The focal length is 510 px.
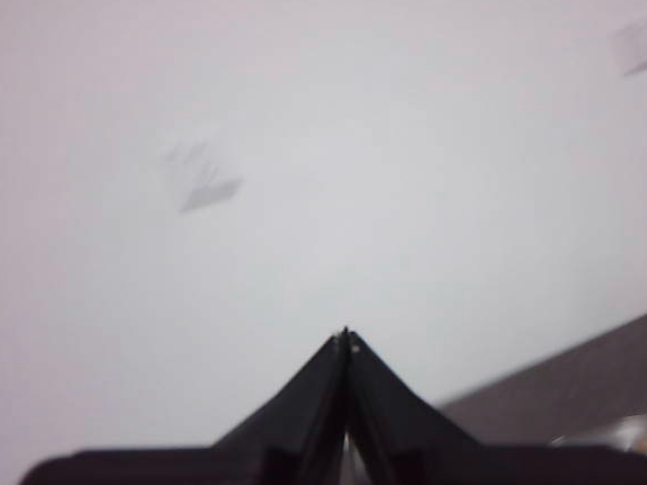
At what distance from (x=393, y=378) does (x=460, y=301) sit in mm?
752

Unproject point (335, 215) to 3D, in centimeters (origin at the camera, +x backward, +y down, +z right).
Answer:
(-79.1, -4.2, 1.9)

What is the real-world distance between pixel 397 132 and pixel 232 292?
13.94 inches

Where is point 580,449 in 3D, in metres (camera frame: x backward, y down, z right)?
(-0.057, 0.023, 0.029)

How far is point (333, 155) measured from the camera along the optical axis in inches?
30.95

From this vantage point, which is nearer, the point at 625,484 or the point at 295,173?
the point at 625,484

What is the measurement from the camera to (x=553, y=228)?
830 millimetres

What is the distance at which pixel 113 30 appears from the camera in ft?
2.44

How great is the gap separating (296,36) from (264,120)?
136mm

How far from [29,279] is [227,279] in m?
0.27

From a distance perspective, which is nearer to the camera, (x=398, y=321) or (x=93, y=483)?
(x=93, y=483)

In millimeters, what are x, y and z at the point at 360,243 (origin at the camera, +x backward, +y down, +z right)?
(-798, 2, 58)

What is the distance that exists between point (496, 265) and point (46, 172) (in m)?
0.69

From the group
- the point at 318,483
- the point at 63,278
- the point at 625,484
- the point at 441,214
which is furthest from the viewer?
the point at 441,214

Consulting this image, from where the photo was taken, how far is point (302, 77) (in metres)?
0.78

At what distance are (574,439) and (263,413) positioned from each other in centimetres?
82.9

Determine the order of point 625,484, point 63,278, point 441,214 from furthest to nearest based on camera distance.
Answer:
point 441,214
point 63,278
point 625,484

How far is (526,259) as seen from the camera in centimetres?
82.8

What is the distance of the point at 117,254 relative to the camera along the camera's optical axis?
74.9cm

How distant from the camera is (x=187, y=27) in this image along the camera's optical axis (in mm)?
756

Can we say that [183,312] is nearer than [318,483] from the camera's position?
No

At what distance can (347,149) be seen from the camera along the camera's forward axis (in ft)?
2.59

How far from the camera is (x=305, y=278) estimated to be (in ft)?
2.58
